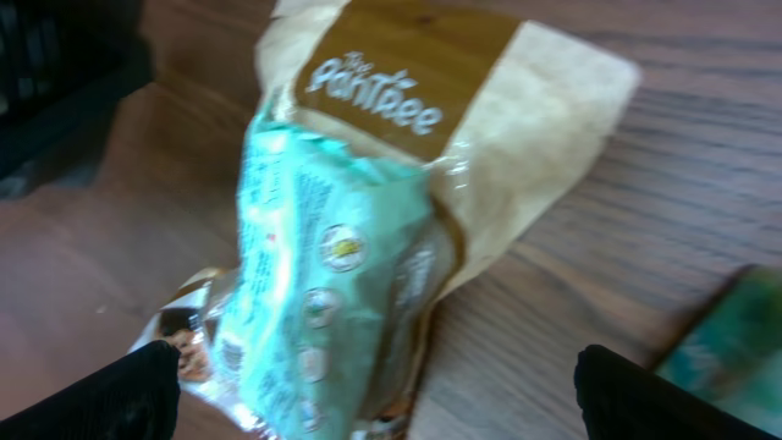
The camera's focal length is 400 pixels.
How far forward must the end effector still travel before its fingertips come level with the teal packet near (335, 207) (m)? Digits only. 0.025
Quick one: fingertip distance to the small green packet near (723, 364) (m)? Digits only. 0.097
My fingers vs the teal packet near (335, 207): how far apart, left to right (m)? 0.014 to the left
